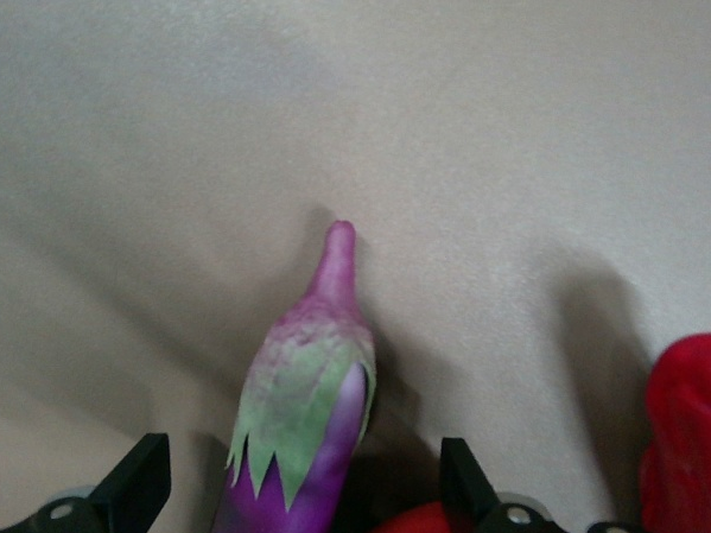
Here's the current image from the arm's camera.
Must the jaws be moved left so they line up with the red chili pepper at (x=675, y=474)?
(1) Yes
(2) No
2
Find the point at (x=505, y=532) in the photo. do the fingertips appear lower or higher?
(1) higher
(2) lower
1
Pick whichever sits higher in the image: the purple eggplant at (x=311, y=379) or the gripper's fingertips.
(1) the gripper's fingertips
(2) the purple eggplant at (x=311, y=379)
2
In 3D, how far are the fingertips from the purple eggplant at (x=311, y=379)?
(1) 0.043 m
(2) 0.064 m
2
